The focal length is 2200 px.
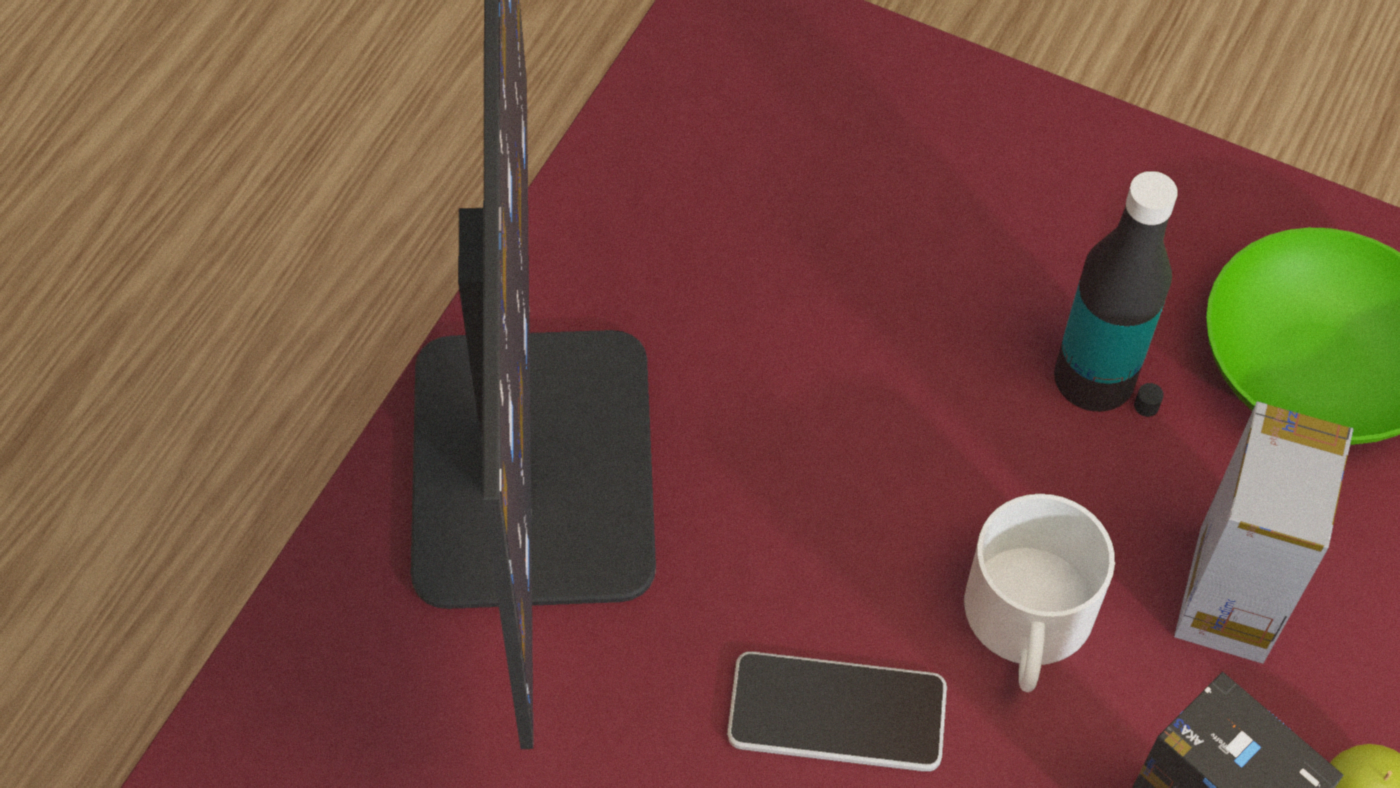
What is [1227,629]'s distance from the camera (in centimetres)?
148.2

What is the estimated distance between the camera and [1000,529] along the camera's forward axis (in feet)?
4.94

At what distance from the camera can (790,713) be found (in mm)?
1474

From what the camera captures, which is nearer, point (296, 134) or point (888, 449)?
point (888, 449)

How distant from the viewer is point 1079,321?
5.040 ft

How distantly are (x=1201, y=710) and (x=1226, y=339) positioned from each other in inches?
15.63

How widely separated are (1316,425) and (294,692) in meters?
0.70

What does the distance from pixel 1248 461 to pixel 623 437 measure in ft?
1.46

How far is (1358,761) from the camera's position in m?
1.41

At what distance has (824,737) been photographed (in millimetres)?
1465

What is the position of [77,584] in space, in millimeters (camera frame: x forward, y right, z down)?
(2326, -658, 201)

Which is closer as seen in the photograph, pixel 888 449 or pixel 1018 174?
pixel 888 449

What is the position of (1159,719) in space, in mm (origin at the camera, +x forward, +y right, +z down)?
(1484, 310, 219)

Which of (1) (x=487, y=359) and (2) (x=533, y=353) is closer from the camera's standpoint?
(1) (x=487, y=359)

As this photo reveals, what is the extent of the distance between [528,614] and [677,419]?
12.05 inches

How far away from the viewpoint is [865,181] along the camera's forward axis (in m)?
1.71

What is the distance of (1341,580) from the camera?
1.54m
